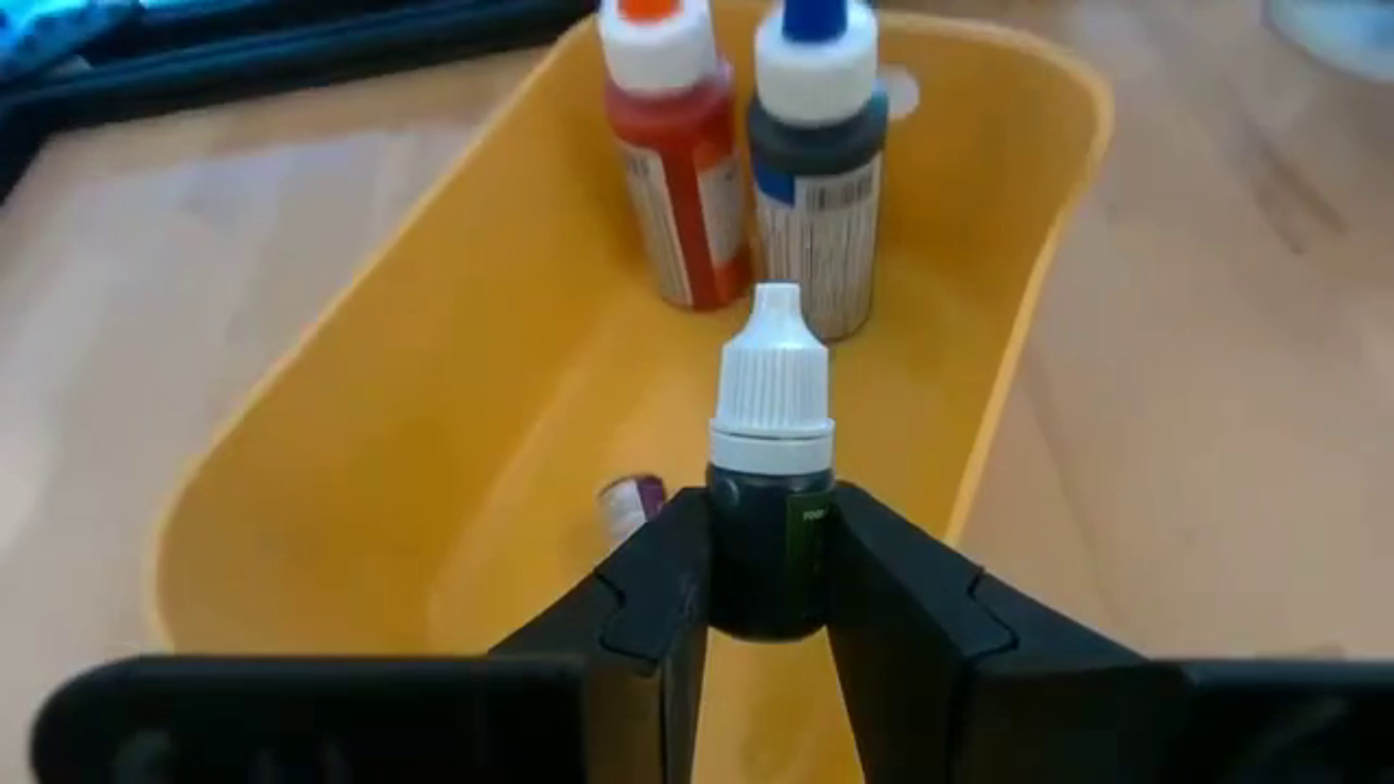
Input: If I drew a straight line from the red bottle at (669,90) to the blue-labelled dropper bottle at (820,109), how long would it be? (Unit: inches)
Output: 1.5
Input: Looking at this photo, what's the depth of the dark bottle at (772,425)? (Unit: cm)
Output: 9.6
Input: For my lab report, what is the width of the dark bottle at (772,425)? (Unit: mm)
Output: 17
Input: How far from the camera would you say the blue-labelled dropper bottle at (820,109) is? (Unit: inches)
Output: 6.5
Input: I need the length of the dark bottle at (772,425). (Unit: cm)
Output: 5.0
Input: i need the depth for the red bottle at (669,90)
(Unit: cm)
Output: 17.5
